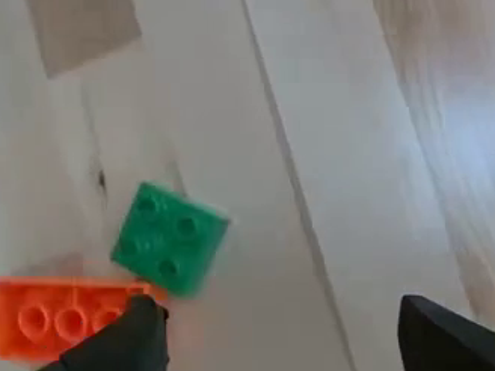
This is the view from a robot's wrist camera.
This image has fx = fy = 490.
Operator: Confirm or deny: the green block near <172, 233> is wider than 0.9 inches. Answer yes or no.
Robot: yes
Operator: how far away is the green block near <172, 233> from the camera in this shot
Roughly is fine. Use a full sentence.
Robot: The scene depth at the green block near <172, 233> is 7 inches.
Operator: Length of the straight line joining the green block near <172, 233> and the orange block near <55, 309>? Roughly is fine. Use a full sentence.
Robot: A string stretched from the green block near <172, 233> to the orange block near <55, 309> would measure 2 inches.
